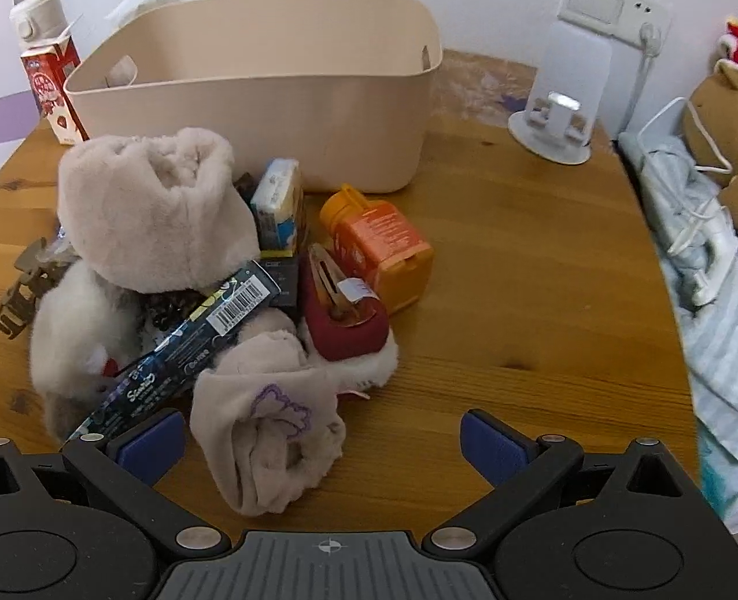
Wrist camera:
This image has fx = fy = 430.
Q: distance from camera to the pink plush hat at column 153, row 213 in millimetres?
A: 198 millimetres
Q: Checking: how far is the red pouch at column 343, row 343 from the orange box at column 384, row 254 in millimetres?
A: 59 millimetres
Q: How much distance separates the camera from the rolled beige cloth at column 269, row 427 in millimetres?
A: 189 millimetres
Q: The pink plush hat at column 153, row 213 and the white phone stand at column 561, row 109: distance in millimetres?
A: 358 millimetres
